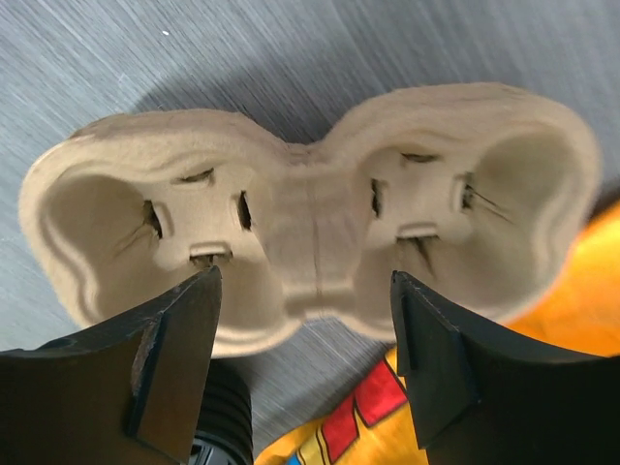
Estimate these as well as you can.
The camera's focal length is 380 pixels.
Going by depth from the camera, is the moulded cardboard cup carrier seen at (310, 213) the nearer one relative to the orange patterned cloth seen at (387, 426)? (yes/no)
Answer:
yes
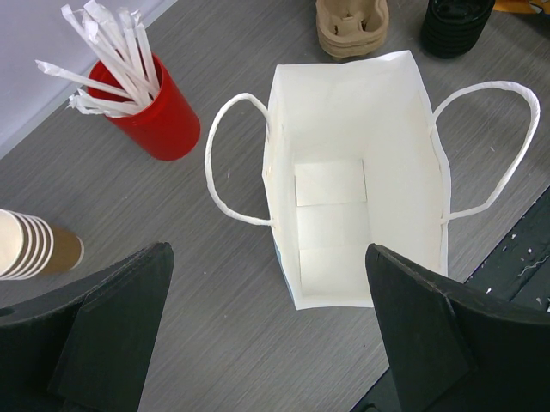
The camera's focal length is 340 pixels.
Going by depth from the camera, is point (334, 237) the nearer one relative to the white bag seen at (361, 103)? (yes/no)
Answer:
no
